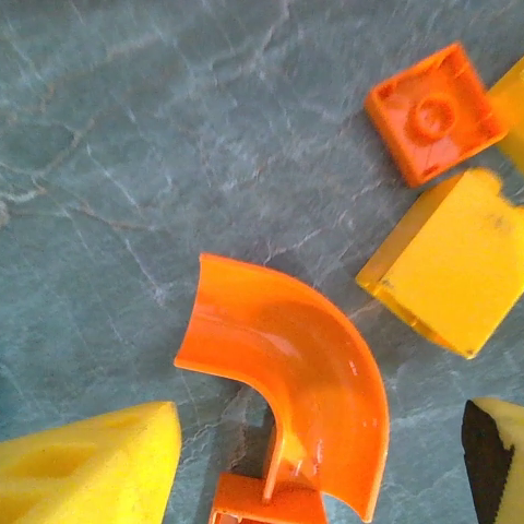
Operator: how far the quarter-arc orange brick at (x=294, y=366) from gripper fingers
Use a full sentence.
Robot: The quarter-arc orange brick at (x=294, y=366) sits 3 cm from the gripper's fingertips.
